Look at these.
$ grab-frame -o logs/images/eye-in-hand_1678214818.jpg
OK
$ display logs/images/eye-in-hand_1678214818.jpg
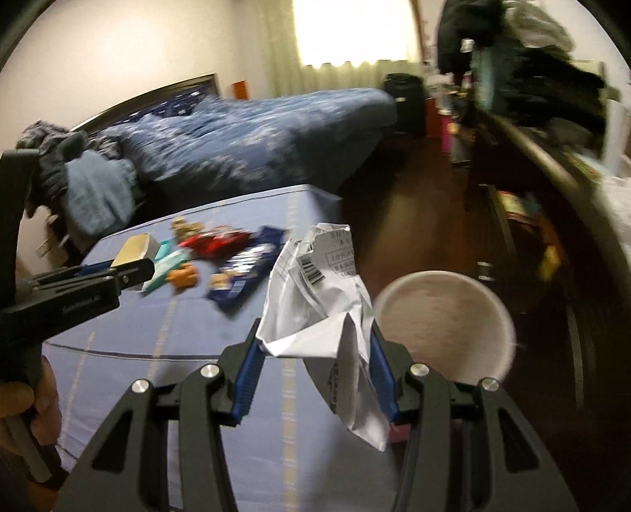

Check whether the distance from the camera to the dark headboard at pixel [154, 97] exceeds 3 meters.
No.
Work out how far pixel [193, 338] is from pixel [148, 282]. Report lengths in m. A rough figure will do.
0.13 meters.
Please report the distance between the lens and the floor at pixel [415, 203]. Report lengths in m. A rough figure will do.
1.34 meters.
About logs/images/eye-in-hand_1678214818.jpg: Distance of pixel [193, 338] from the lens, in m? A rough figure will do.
0.23 meters.
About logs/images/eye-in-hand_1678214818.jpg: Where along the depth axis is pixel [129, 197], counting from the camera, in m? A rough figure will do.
0.71 meters.
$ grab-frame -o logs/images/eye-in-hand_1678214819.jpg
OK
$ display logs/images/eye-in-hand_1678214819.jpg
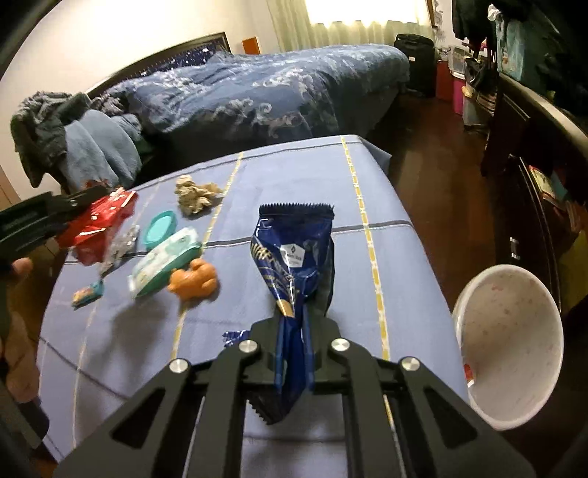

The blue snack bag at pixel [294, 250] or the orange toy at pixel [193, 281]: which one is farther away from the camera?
The orange toy.
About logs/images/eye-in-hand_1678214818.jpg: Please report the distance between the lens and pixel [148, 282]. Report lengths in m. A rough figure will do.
0.30 meters.
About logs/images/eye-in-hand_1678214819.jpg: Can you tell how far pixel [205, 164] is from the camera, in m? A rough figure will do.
0.33 meters.
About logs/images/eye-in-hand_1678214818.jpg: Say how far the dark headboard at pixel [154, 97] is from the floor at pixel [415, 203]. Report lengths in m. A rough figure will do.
2.55 meters.
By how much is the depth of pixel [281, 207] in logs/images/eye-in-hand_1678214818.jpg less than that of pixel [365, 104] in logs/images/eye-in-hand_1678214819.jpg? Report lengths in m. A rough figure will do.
0.31 meters.
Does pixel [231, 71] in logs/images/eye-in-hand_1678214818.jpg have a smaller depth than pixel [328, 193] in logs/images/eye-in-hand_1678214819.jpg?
No.
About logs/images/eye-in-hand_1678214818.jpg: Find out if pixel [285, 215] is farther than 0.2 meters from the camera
Yes.
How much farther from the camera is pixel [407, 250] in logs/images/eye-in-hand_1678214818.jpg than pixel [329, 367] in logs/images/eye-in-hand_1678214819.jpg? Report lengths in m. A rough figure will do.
0.98 meters.
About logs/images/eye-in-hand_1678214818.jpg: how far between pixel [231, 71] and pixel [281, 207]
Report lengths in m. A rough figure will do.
3.36 meters.
